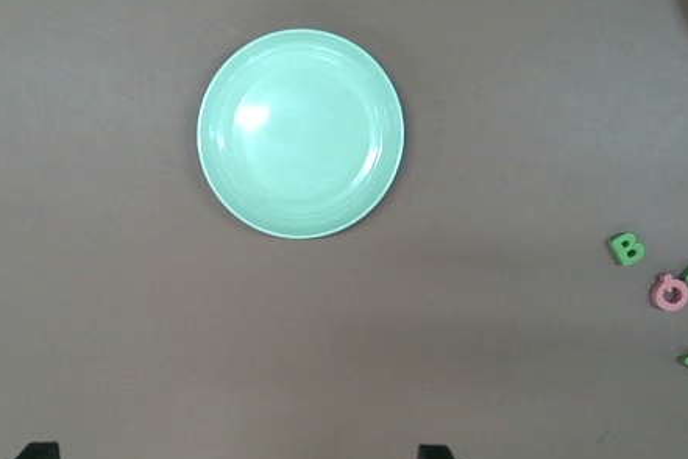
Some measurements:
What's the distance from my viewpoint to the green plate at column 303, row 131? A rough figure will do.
approx. 24 in

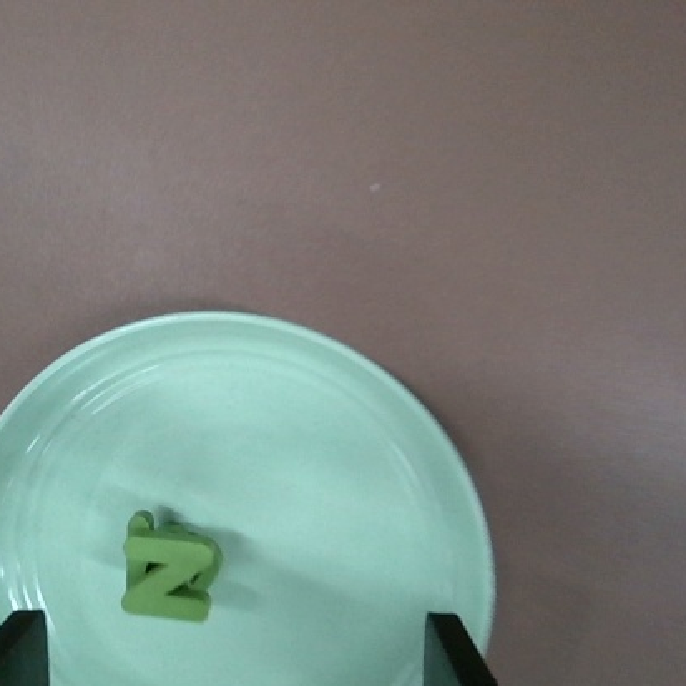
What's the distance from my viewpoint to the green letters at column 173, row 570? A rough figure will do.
approx. 9 in

